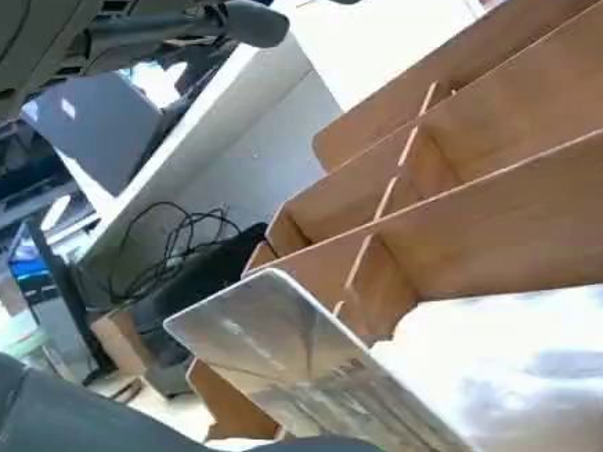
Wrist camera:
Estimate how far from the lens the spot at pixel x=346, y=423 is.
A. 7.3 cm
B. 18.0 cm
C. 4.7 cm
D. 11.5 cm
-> D.
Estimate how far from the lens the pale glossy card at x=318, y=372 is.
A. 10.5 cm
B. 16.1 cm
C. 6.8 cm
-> A.
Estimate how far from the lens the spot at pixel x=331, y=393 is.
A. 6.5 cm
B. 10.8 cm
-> B.
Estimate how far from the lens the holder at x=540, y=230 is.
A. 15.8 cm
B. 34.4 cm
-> A.
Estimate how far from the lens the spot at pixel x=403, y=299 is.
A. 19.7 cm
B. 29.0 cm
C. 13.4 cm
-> A.
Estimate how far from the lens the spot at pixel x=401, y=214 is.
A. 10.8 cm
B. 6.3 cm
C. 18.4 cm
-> C.
